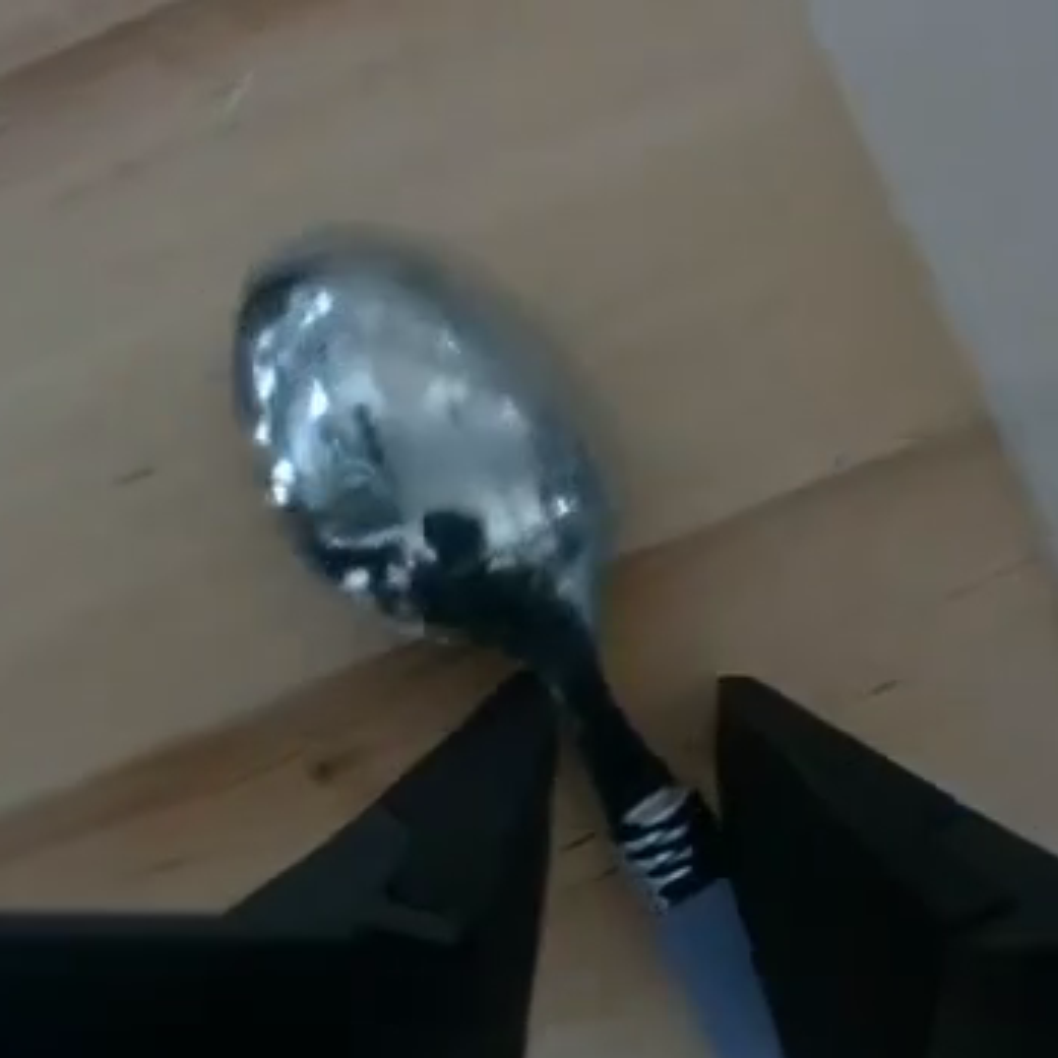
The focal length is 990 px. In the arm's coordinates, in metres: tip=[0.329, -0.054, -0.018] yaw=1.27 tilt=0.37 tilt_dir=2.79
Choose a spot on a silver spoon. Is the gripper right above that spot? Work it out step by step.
Silver spoon: at (410, 458)
Where the gripper would land: (643, 730)
Gap right in the image ≈ -0.023 m
Gap up in the image ≈ 0.027 m
Image right, in the arm's axes = (cos(yaw), sin(yaw)) = (cos(1.27), sin(1.27)) = (0.296, 0.955)
Image up, in the arm's axes = (-sin(yaw), cos(yaw)) = (-0.955, 0.296)
Move = gap right × image right + gap up × image up = -0.023 × (0.296, 0.955) + 0.027 × (-0.955, 0.296) = (-0.033, -0.014) m
New position = tip + move = (0.329, -0.054) + (-0.033, -0.014) = (0.296, -0.068) m
Distance to move = √((-0.033)² + (-0.014)²) = 0.036 m
Lined up (within 0.02 m)? 0.036 ≥ 0.02, so no
